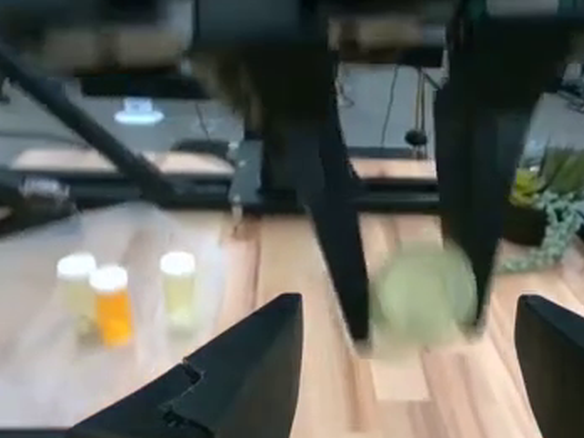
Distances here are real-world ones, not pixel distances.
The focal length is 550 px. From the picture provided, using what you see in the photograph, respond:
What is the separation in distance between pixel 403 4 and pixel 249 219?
529mm

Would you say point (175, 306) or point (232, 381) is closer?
point (232, 381)

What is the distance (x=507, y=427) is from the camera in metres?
0.375

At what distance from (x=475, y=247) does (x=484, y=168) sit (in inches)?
0.76

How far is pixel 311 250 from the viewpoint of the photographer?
1.942 ft

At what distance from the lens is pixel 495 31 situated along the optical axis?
0.402ft

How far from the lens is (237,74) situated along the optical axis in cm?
12.3

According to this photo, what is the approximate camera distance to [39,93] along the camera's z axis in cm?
60.6

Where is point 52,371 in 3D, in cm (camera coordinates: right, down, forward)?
(-17.6, 11.4, 42.9)

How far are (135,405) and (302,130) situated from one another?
0.252 ft

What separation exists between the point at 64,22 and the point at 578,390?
0.120m

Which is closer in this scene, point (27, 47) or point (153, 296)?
point (27, 47)

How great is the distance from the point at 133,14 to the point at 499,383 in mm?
395

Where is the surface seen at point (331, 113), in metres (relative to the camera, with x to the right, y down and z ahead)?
(0.010, -0.024, 0.125)

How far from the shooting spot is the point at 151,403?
65mm

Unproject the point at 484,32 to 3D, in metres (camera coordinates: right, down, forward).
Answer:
(0.046, -0.044, 0.123)

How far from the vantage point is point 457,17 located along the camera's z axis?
133 mm

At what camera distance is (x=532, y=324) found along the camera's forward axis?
93 mm

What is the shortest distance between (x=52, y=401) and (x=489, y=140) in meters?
0.379

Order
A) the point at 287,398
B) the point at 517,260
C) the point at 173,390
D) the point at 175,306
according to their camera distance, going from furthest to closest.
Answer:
the point at 517,260, the point at 175,306, the point at 287,398, the point at 173,390

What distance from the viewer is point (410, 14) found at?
134mm

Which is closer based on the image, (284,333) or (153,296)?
(284,333)

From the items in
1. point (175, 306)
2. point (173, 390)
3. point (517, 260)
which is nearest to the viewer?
point (173, 390)
